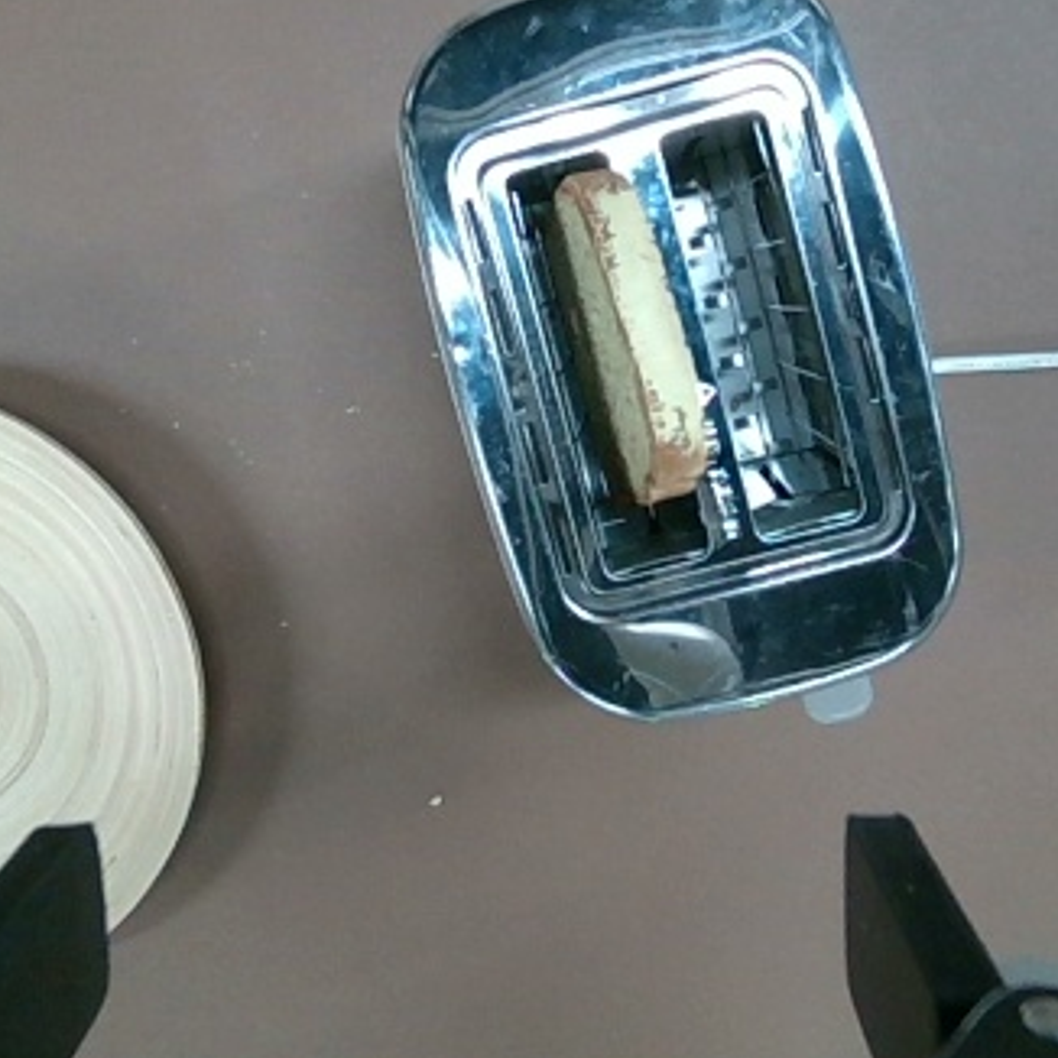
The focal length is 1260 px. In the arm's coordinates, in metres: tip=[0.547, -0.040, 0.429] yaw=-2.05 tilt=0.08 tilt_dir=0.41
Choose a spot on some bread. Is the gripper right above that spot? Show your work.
Bread: at (640, 394)
Going straight down, the gripper lands at: (570, 514)
Offset right in the picture ≈ 0.023 m
Offset up in the picture ≈ 0.042 m
Picture right, in the arm's axes = (cos(yaw), sin(yaw)) = (cos(-2.05), sin(-2.05)) = (-0.461, -0.887)
Picture up, in the arm's axes = (-sin(yaw), cos(yaw)) = (0.887, -0.461)
Move = offset right * picture right + offset up * picture up = 0.023 * (-0.461, -0.887) + 0.042 * (0.887, -0.461) = (0.027, -0.040) m
New position = tip + move = (0.547, -0.040) + (0.027, -0.040) = (0.574, -0.080) m
Distance to move = sqrt(0.027^2 + (-0.040)^2) = 0.048 m
Lined up (within 0.02 m)? 0.048 >= 0.02, so no
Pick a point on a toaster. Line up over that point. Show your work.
Toaster: at (692, 79)
Going straight down, the gripper lands at: (570, 514)
Offset right in the picture ≈ 0.042 m
Offset up in the picture ≈ 0.141 m
Picture right, in the arm's axes = (cos(yaw), sin(yaw)) = (cos(-2.05), sin(-2.05)) = (-0.461, -0.887)
Picture up, in the arm's axes = (-sin(yaw), cos(yaw)) = (0.887, -0.461)
Move = offset right * picture right + offset up * picture up = 0.042 * (-0.461, -0.887) + 0.141 * (0.887, -0.461) = (0.106, -0.102) m
New position = tip + move = (0.547, -0.040) + (0.106, -0.102) = (0.653, -0.142) m
Distance to move = sqrt(0.106^2 + (-0.102)^2) = 0.147 m
Already lined up (within 0.02 m)? 0.147 >= 0.02, so no
